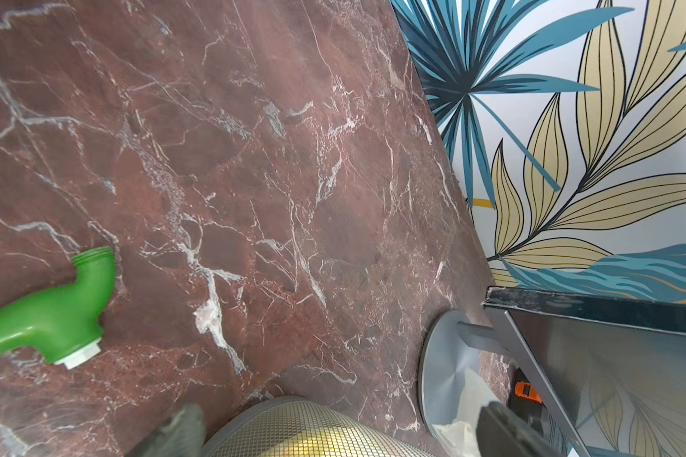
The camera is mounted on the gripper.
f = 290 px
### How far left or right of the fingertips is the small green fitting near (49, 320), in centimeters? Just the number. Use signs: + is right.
-15.8

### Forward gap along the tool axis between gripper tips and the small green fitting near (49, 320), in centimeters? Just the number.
6.2

